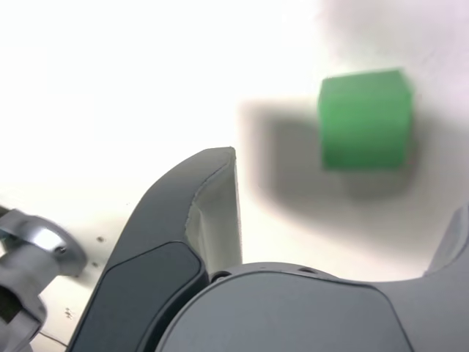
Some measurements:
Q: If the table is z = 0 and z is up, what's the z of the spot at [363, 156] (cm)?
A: 3.8 centimeters
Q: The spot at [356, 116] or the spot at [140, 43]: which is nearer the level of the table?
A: The spot at [140, 43]
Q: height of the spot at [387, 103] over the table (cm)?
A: 3.4 centimeters
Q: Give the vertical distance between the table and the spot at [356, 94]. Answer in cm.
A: 2.8 centimeters
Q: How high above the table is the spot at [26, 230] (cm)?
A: 2.0 centimeters
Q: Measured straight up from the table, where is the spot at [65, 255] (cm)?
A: 1.7 centimeters
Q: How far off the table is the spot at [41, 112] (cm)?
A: 0.0 centimeters
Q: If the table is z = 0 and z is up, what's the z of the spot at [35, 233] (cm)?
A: 1.9 centimeters
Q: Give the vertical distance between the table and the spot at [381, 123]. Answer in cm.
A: 3.6 centimeters
